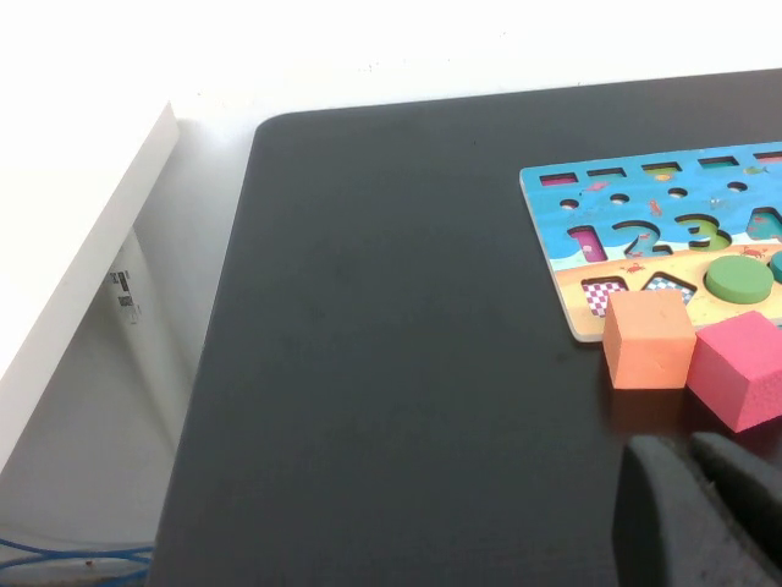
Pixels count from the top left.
[request] Which object has the greater depth, the orange cube or the white shelf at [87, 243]?
[reply] The farther one is the white shelf.
[request] Looking at the picture, what's the actual width of the orange cube?
[reply] The orange cube: about 0.045 metres.
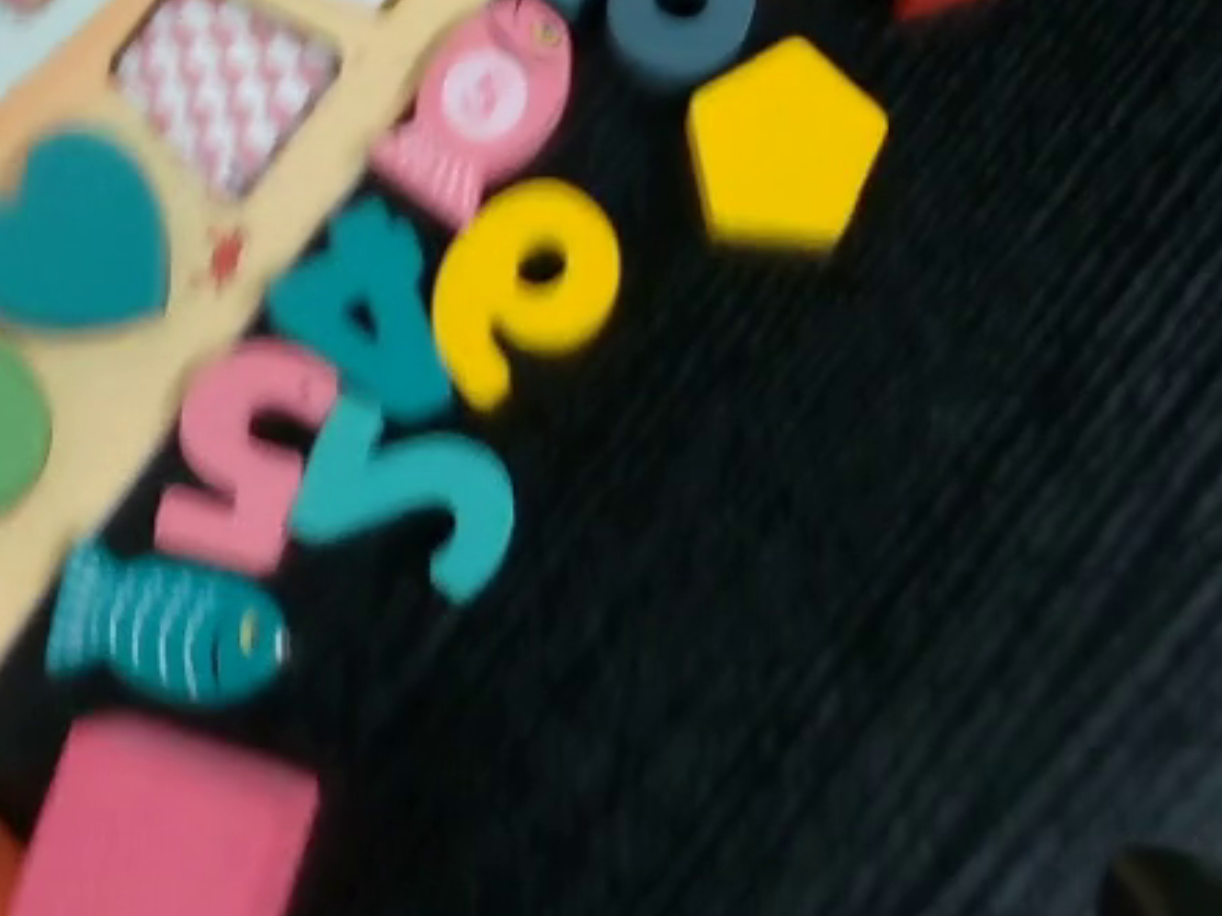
[request] Looking at the picture, what's the actual width of the pentagon?
[reply] The pentagon: about 0.033 metres.
